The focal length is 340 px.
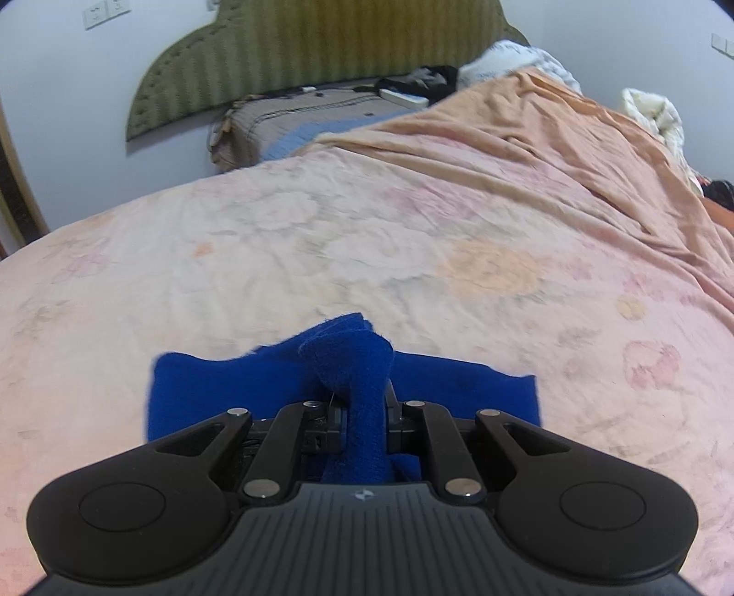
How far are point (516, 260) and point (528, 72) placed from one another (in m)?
0.48

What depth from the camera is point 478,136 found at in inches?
18.63

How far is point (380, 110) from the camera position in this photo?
0.86 metres

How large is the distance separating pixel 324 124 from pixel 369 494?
2.769 feet

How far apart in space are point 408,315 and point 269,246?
6.64 inches

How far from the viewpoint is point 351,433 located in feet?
0.32

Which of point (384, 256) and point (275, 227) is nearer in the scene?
point (384, 256)

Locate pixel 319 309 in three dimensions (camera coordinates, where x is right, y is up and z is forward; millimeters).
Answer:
(-36, -4, 287)

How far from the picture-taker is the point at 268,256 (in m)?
0.34

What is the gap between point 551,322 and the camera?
264 mm

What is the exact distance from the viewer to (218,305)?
11.52 inches

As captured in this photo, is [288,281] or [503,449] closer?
[503,449]

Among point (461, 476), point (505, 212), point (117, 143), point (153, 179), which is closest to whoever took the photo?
point (461, 476)

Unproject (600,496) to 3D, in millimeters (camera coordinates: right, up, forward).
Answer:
(44, -36, 45)

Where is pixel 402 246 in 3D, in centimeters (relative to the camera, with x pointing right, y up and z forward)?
(3.9, 5.7, 34.0)

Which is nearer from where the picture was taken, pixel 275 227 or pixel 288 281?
pixel 288 281

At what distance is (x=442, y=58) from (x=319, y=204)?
4.625 feet

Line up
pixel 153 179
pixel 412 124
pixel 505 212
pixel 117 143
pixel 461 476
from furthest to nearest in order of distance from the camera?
pixel 153 179, pixel 117 143, pixel 412 124, pixel 505 212, pixel 461 476

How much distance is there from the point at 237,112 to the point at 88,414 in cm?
106.4

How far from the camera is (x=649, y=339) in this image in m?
0.24

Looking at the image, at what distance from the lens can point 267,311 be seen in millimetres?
287

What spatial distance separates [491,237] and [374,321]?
0.17m

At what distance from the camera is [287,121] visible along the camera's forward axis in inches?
31.24
